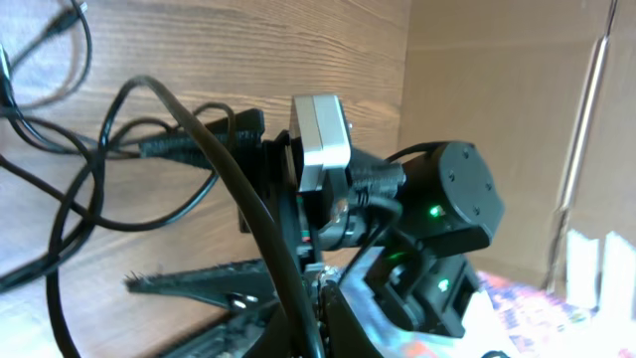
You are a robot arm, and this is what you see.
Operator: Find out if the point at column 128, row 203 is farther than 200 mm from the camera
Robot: yes
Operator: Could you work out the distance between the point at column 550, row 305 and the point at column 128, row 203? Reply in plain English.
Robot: From the point at column 550, row 305 to the point at column 128, row 203 it is 985 mm.
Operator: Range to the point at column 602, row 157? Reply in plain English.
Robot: The point at column 602, row 157 is at a depth of 712 mm.
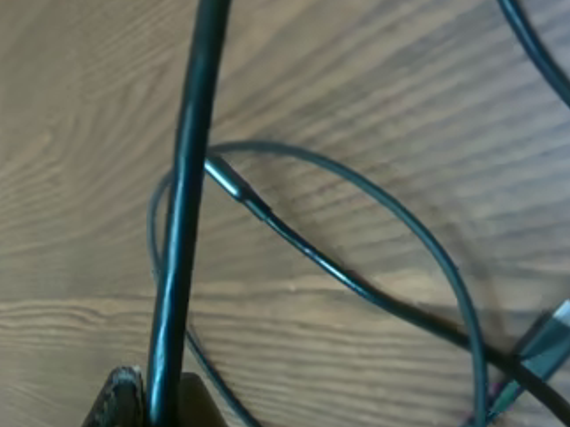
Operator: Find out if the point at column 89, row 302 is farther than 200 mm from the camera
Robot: yes
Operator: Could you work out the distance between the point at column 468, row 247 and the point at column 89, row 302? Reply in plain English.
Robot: From the point at column 468, row 247 to the point at column 89, row 302 it is 255 mm.
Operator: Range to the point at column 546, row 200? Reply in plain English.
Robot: The point at column 546, row 200 is at a depth of 194 mm.
